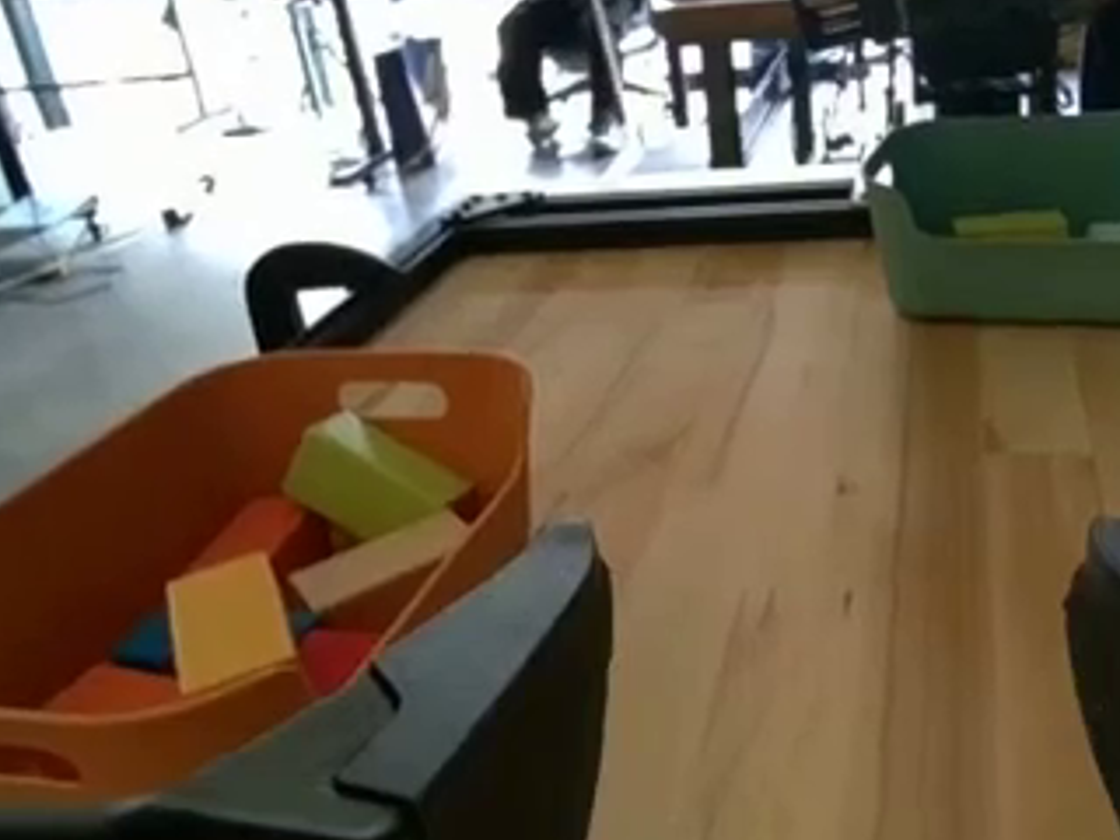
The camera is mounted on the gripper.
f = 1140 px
[request] The green block at [365, 481] — how long is it? Round it.
[reply] 0.05 metres.
[request] How much distance separates the camera from the orange block at [225, 600]? Round it.
[reply] 0.32 metres.
[request] How wide is the green block at [365, 481], so I know how far to open the claw? Round it.
[reply] 0.04 metres.
